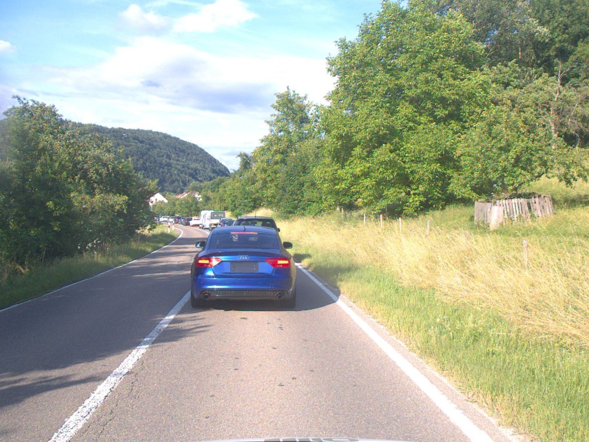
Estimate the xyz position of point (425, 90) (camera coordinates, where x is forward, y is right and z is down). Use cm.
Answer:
(3028, 666, -630)

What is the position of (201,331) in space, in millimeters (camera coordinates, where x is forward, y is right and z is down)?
(8110, -1269, 1442)

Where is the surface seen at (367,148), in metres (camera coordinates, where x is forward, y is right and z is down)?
(31.53, 3.84, -3.67)

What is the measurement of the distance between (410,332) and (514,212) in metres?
16.1

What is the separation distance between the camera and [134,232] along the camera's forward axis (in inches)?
1501

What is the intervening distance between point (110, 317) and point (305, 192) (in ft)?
126

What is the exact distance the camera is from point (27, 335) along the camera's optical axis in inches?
302

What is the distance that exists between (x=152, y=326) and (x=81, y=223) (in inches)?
730

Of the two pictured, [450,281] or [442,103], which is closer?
[450,281]

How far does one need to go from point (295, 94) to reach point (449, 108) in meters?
35.0

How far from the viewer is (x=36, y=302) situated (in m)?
10.9

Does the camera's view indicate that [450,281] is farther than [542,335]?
Yes

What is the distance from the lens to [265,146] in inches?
2602

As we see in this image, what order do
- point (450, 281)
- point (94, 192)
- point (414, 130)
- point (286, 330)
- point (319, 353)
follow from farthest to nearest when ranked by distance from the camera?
point (414, 130) → point (94, 192) → point (450, 281) → point (286, 330) → point (319, 353)

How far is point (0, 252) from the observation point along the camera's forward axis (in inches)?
715

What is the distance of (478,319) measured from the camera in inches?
313

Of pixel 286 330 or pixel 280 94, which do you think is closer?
pixel 286 330

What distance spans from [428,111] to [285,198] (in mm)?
27041

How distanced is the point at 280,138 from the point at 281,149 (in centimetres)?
263

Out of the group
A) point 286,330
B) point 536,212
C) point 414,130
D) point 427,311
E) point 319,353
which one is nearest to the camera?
point 319,353

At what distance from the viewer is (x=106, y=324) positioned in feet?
27.9

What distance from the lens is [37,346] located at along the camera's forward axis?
276 inches

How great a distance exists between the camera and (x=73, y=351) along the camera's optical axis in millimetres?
6745
